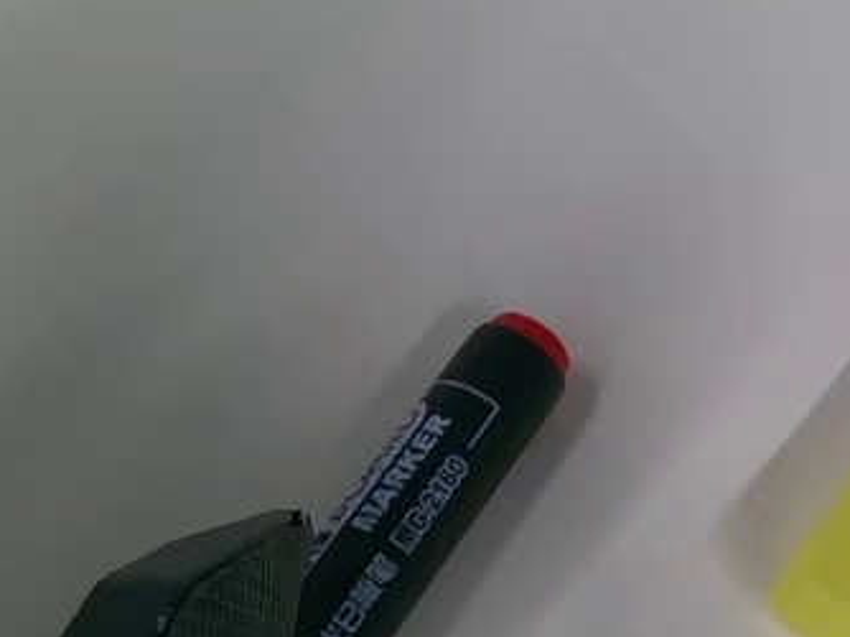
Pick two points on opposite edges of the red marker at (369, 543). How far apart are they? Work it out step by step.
Real size ≈ 1.7 cm
Edge pixels: (335, 519), (429, 585)
Apparent size = √((429 − 335)² + (585 − 519)²) = 115 px
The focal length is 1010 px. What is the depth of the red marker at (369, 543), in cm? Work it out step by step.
Depth = focal length × real size ÷ apparent size = 1010 × 1.7 ÷ 115 = 14.9 cm
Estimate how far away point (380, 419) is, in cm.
17.4
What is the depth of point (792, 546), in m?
0.174
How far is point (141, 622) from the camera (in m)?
0.069
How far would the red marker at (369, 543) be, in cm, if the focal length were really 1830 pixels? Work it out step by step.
Depth = focal length × real size ÷ apparent size = 1830 × 1.7 ÷ 115 = 27.1 cm
